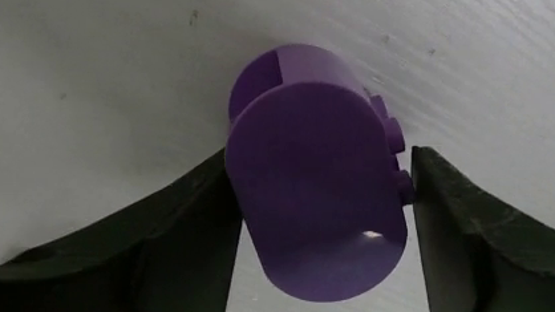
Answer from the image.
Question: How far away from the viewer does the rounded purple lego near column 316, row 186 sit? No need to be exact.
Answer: 12 cm.

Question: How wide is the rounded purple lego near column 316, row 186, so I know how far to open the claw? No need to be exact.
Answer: 4 cm, roughly.

